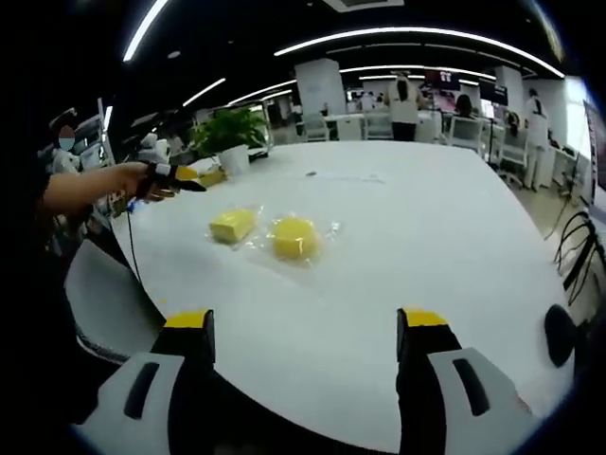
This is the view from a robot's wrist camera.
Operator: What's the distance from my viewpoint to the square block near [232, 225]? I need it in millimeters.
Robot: 385 millimeters
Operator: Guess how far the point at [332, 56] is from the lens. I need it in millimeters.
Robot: 4118 millimeters
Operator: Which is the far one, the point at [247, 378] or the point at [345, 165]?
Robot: the point at [345, 165]
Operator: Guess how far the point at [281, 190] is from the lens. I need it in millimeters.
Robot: 601 millimeters
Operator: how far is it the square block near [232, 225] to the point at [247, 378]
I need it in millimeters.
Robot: 288 millimeters
